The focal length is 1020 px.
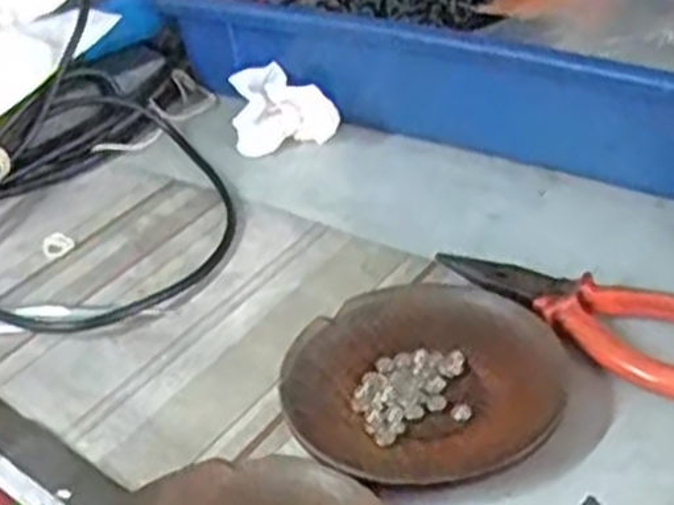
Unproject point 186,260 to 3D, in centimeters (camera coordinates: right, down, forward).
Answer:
(-7.8, 0.4, 53.4)

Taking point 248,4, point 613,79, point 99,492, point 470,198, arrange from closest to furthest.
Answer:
point 99,492 < point 613,79 < point 470,198 < point 248,4

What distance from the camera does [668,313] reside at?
437 mm

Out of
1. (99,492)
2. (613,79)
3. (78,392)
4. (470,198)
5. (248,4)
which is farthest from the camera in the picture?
(248,4)

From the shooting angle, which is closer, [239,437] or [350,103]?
[239,437]

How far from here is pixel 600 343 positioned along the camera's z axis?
0.423 m

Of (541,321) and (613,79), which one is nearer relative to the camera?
(541,321)

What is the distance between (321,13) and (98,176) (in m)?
0.164

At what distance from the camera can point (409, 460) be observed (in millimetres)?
390

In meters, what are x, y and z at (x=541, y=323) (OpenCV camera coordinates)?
(0.088, 0.031, 0.437)

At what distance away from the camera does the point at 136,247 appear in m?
0.548

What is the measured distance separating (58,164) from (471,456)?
34.9 centimetres

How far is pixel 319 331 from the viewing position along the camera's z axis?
1.478 feet

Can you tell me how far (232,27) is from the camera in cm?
63.9

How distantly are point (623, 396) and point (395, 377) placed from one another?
93 mm

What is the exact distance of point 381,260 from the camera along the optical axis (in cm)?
50.8

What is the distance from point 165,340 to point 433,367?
0.425 ft

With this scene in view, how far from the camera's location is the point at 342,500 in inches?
14.34

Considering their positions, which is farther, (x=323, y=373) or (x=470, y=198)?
(x=470, y=198)

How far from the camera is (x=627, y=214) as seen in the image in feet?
1.701

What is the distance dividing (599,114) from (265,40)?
0.720 feet

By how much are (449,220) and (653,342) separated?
5.40 inches

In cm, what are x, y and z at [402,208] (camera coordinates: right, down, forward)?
(3.6, -2.4, 55.0)
